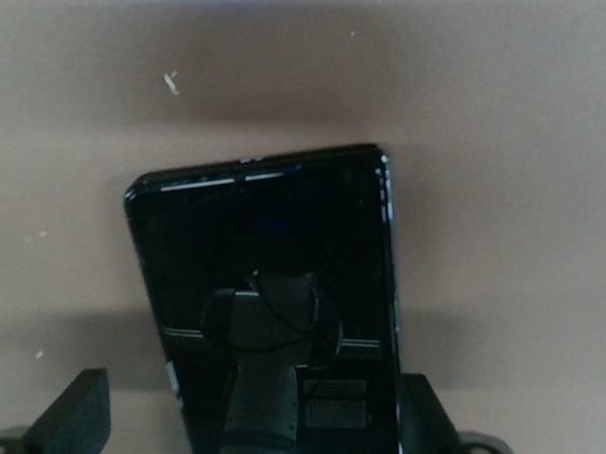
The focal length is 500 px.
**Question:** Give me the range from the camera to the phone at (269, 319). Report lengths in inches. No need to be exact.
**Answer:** Around 6 inches.

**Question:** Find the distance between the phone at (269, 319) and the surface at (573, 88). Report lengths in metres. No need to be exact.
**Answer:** Around 0.10 metres.

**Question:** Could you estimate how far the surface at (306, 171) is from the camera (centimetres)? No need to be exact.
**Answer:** Around 13 centimetres.

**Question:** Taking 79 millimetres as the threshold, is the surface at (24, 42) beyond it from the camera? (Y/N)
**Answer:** Y.

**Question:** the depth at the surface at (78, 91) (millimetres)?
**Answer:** Around 123 millimetres.

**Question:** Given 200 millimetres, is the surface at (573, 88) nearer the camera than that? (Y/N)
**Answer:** Y.

